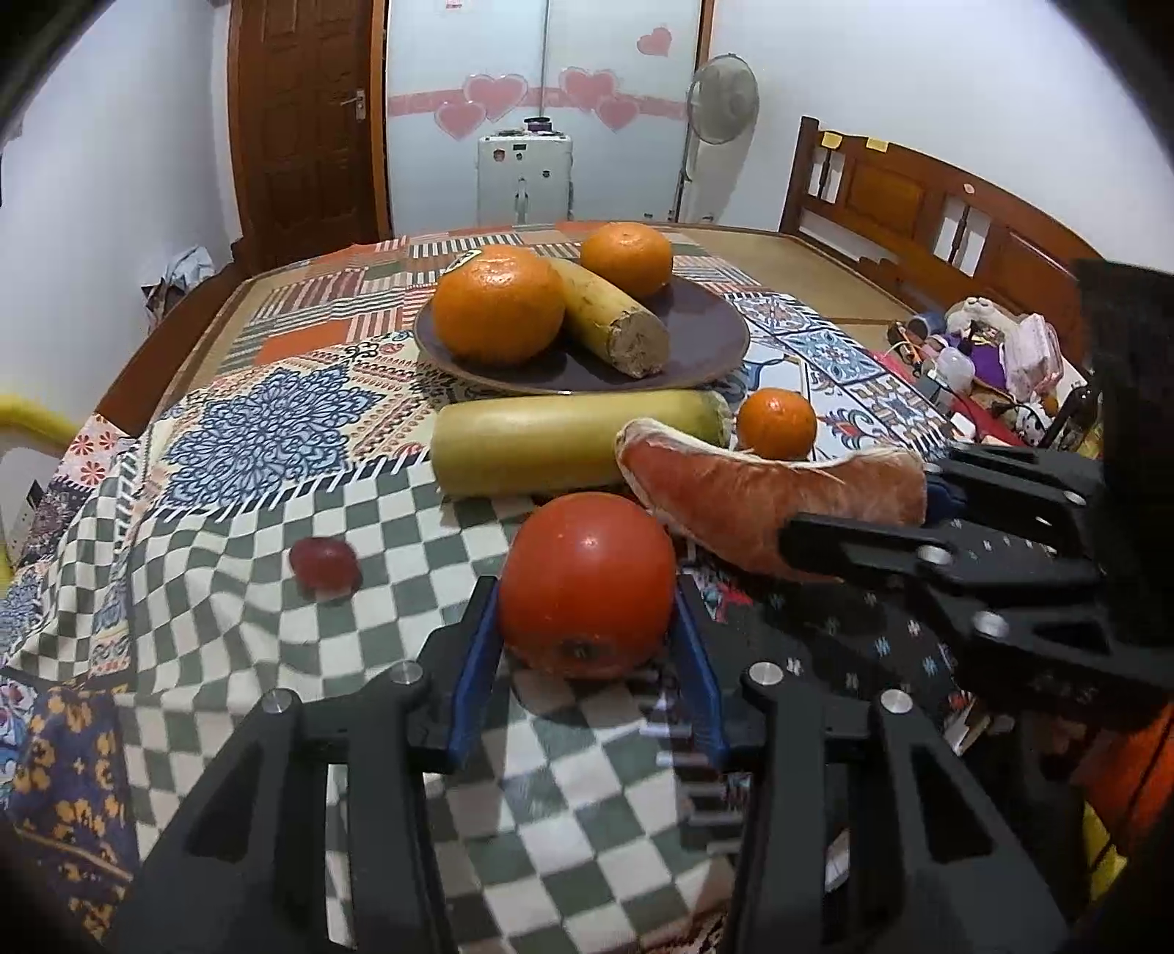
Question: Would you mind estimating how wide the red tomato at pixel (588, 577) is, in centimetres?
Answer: 4.1

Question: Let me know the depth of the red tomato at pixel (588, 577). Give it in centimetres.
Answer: 9.7

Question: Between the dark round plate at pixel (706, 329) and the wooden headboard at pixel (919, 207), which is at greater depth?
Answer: wooden headboard

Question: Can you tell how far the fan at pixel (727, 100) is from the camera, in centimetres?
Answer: 126.6

